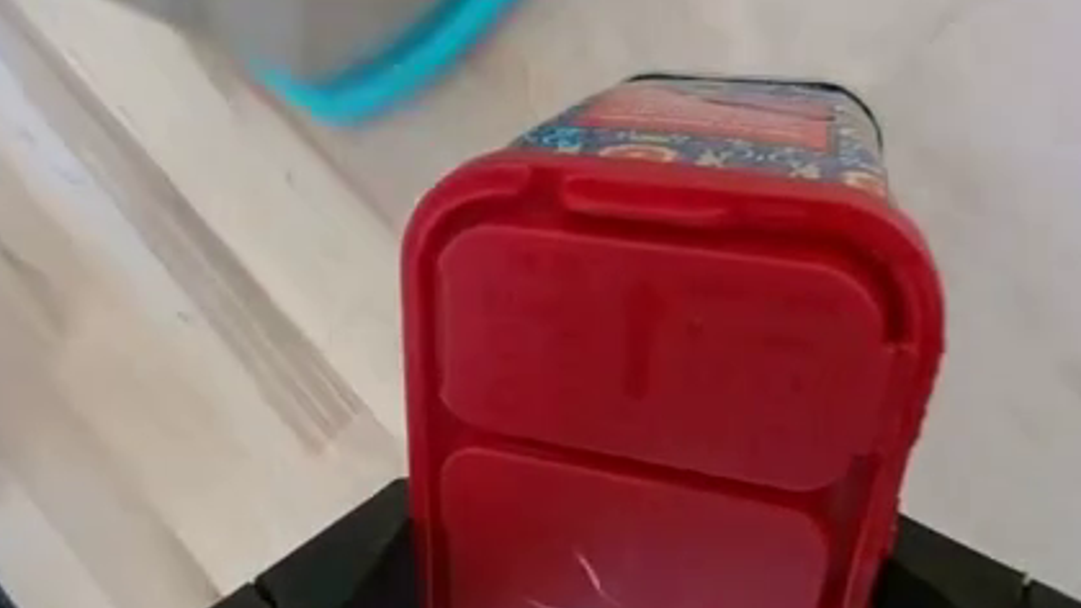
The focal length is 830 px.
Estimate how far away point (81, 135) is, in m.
0.282
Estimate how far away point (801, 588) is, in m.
0.079
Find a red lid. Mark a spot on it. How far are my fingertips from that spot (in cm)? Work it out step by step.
Where the fingertips would meet: pixel (602, 508), depth: about 10.9 cm
Red lid: pixel (667, 506), depth: about 8.0 cm
Forward = object depth - fingertip depth = 8.0 - 10.9 = -2.9 cm
Right of the fingertips: about 0.4 cm
Down from the fingertips: about -0.5 cm
Distance = sqrt(forward^2 + right^2 + down^2) = sqrt((-2.9)^2 + 0.4^2 + (-0.5)^2) = 3.0 cm
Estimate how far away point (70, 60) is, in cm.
27.9
